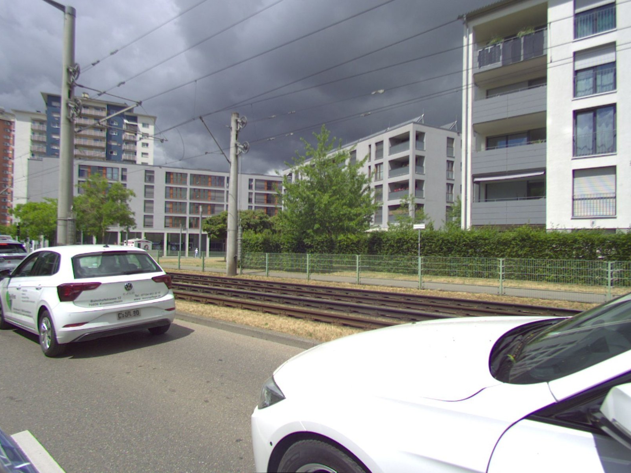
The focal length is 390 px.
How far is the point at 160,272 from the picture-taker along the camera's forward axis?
5830 millimetres

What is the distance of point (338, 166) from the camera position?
22.0 meters

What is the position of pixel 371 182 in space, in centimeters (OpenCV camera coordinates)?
(292, -279, 2089)

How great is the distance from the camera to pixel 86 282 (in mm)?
4943

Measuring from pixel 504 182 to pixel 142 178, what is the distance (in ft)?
220

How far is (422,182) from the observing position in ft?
155

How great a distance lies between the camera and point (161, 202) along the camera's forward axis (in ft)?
245

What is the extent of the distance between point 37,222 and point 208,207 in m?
31.0

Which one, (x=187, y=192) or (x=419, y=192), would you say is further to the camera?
(x=187, y=192)

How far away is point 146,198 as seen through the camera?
73.5m

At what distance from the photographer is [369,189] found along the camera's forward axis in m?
21.8

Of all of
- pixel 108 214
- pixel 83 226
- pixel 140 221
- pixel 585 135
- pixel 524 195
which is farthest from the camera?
pixel 140 221

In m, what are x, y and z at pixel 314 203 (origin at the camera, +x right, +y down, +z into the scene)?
(-0.09, -1.61, 19.72)

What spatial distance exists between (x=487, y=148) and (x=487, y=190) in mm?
2428

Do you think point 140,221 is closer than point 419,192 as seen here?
No

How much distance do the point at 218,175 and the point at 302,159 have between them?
200ft

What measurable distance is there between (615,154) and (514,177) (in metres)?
4.13

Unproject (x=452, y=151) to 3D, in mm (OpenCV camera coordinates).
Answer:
(17063, -10398, 49866)

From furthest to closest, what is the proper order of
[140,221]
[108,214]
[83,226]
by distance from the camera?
[140,221], [83,226], [108,214]

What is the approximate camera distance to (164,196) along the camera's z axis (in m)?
74.8

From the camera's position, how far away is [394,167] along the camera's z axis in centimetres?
5047

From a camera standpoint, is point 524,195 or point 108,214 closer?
point 524,195

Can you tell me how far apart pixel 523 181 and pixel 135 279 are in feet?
73.3
